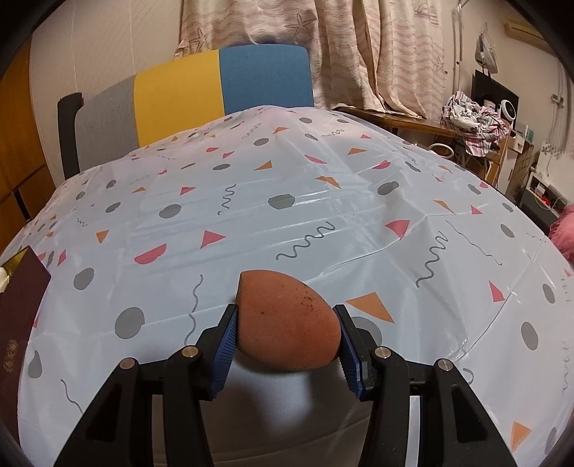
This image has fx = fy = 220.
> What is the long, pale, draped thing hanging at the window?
A curtain
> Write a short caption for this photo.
Gripper at a rounded brown object on a patterned tablecloth
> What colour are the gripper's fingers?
Black
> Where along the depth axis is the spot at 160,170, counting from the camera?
38.7cm
